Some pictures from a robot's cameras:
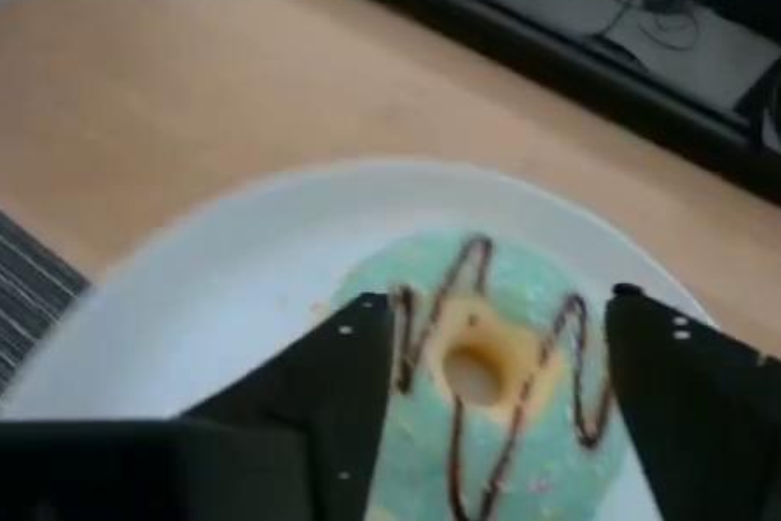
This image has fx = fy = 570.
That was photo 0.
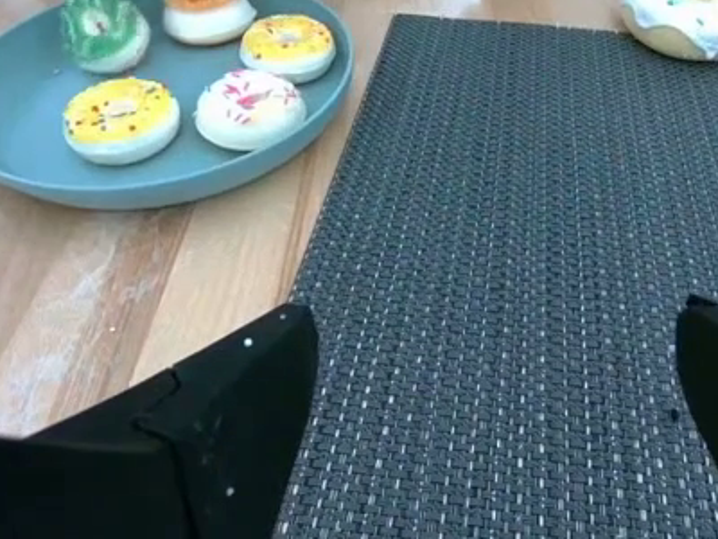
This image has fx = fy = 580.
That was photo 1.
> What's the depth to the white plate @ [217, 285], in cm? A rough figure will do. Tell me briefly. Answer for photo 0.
15 cm, roughly.
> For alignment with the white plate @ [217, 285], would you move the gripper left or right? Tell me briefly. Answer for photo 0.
Confirmed: left.
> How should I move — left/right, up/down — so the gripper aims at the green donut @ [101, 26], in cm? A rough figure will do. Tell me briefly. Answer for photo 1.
About 19 cm left and 4 cm up.
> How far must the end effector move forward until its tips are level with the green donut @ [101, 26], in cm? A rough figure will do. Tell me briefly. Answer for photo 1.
I'd say 22 cm.
